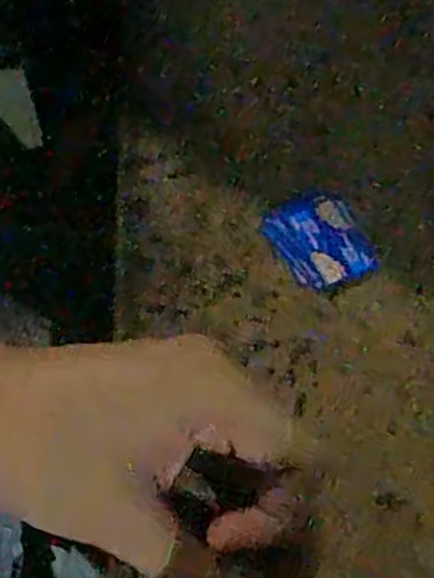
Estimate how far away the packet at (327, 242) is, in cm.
41.9
